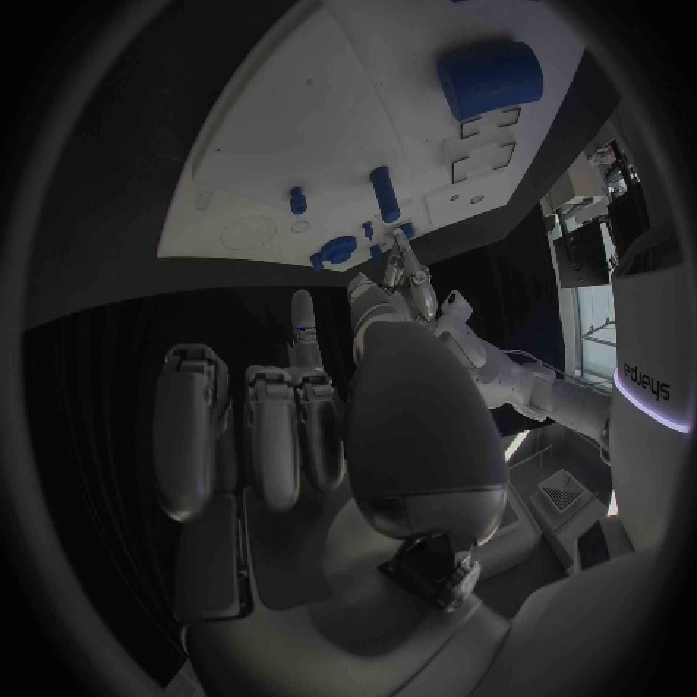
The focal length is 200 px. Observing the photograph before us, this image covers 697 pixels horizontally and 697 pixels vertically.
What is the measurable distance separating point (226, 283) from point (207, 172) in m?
0.244

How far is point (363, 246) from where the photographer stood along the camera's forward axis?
0.354 metres

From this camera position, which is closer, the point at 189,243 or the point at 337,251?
the point at 189,243

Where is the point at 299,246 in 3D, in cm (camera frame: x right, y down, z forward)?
(-7.1, -11.9, 26.7)

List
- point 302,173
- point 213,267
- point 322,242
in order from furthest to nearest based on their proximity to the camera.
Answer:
point 322,242 → point 213,267 → point 302,173

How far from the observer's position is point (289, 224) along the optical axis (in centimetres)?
20.6

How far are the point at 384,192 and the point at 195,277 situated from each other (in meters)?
0.263

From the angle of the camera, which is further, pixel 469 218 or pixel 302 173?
pixel 469 218

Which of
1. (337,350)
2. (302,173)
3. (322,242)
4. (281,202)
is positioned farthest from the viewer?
(337,350)

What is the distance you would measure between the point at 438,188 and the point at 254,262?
0.896ft

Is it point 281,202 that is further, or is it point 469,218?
point 469,218

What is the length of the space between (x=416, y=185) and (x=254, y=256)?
0.740ft

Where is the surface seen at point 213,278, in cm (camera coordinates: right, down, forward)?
(-21.0, -8.7, 25.4)

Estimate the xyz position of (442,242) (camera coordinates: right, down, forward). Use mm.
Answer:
(250, -224, 457)

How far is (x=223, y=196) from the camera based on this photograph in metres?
0.122

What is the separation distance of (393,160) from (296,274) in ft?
0.979

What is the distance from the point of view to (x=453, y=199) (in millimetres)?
227

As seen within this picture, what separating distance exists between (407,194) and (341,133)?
0.479 ft

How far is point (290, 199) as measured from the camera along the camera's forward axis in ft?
0.449

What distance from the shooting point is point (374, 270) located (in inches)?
21.90

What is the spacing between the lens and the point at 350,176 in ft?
0.459

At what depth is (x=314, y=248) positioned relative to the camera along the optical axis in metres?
0.290

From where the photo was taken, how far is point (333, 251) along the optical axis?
29.2 cm
